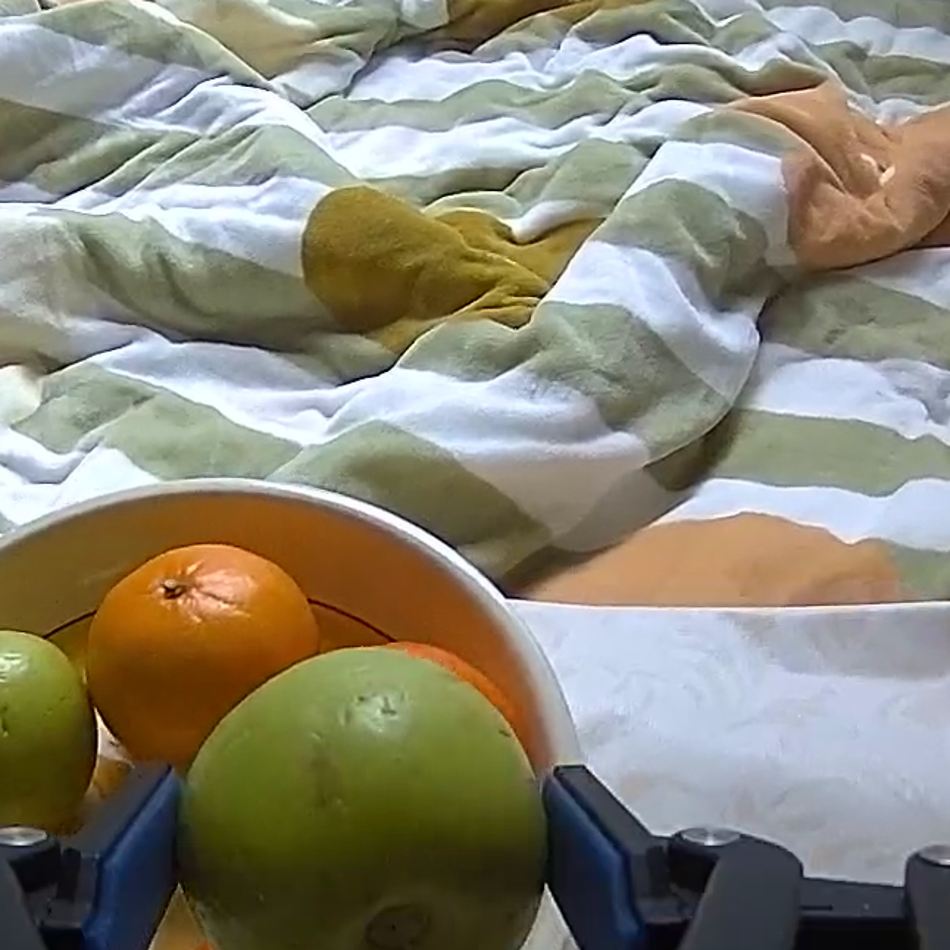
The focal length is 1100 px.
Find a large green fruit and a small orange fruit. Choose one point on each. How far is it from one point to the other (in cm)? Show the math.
Large green fruit: at (359, 840), depth ≈ 11.9 cm
Small orange fruit: at (196, 627), depth ≈ 25.4 cm
Gap in the image plane ≈ 3.9 cm
Depth gap = 25.4 - 11.9 = 13.5 cm
Distance = √(gap in the image plane² + depth gap²) = √(3.9² + 13.5²) = 14.1 cm
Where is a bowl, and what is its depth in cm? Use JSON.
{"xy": [377, 574], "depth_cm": 28.9}
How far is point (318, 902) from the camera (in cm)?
12.0
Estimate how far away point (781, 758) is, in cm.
26.5
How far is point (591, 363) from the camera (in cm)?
53.5
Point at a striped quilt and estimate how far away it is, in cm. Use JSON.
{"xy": [662, 275], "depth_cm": 59.5}
